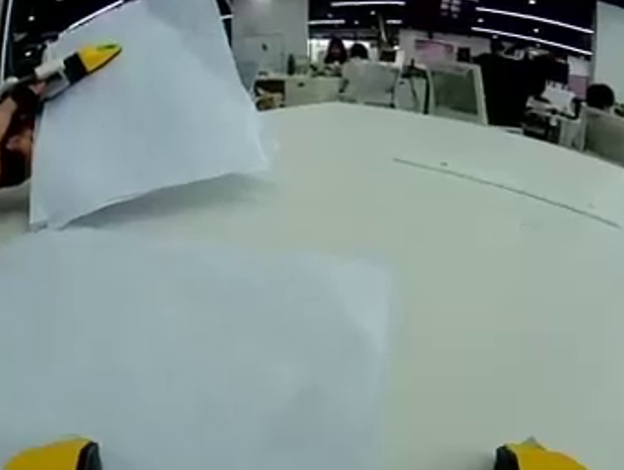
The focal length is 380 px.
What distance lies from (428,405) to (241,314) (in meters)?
0.10

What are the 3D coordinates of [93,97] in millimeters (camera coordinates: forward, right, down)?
(301, -201, -135)

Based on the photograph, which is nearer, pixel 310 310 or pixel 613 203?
pixel 310 310

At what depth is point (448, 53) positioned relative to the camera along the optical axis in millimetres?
2749

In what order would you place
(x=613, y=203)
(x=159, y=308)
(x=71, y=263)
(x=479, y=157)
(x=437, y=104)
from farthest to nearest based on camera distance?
(x=437, y=104)
(x=479, y=157)
(x=613, y=203)
(x=71, y=263)
(x=159, y=308)

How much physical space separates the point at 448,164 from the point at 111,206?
402 mm

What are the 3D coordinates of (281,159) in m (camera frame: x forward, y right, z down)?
(0.465, -0.037, -0.093)

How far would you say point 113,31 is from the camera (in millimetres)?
322

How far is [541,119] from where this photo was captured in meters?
2.44

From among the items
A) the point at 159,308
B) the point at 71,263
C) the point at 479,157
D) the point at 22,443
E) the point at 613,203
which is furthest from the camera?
the point at 479,157

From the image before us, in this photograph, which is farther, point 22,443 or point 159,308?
point 159,308

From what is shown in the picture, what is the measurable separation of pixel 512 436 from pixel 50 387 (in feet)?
0.62

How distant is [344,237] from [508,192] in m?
0.24

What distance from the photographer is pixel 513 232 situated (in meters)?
0.29

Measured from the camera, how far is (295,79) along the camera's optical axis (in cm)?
354.8

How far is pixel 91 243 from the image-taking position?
253mm

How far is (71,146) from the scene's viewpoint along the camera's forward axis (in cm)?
29.0

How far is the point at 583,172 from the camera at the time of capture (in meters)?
0.57

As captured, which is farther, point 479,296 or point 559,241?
point 559,241

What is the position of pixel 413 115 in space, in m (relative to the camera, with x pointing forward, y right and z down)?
(0.980, 0.275, -0.327)

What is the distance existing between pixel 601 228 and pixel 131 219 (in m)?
0.45

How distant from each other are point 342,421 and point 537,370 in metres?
0.10

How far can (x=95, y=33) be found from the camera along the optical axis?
321mm
